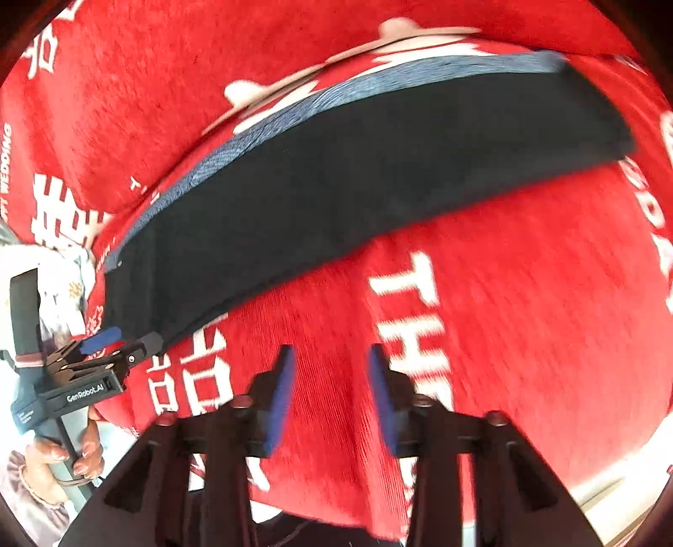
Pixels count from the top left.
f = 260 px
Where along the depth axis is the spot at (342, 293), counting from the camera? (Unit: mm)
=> 173
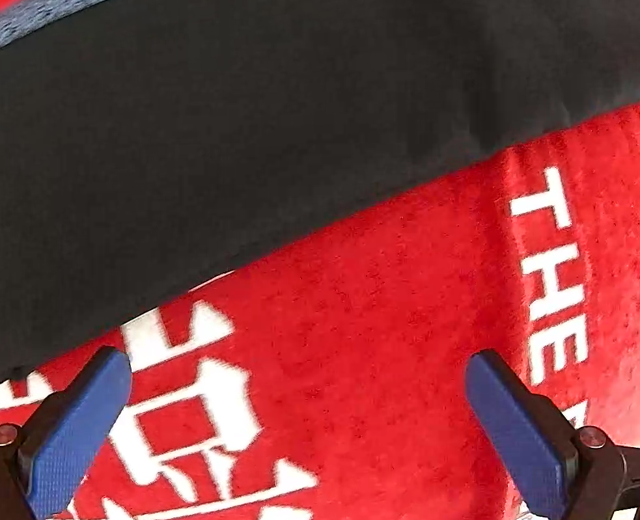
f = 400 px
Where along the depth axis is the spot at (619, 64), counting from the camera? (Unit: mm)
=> 174
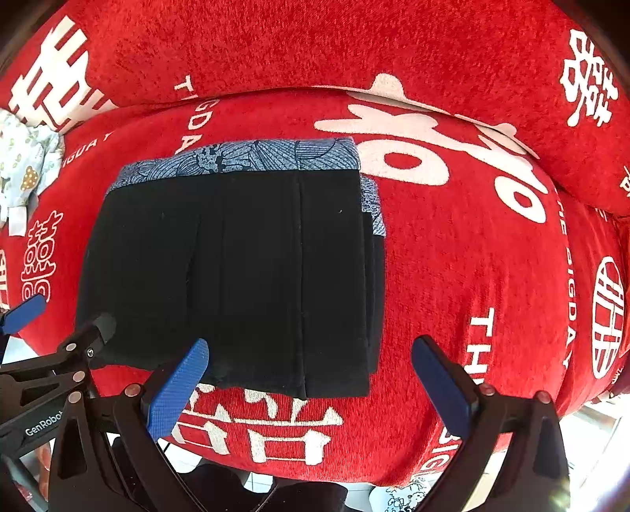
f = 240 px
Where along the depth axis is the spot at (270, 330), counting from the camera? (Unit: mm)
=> 149
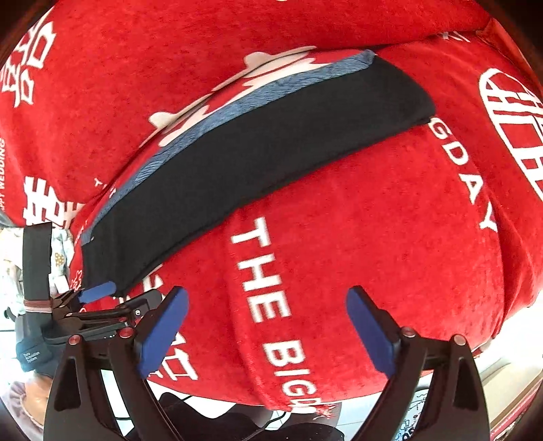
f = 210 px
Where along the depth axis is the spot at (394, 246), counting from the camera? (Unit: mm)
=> 173
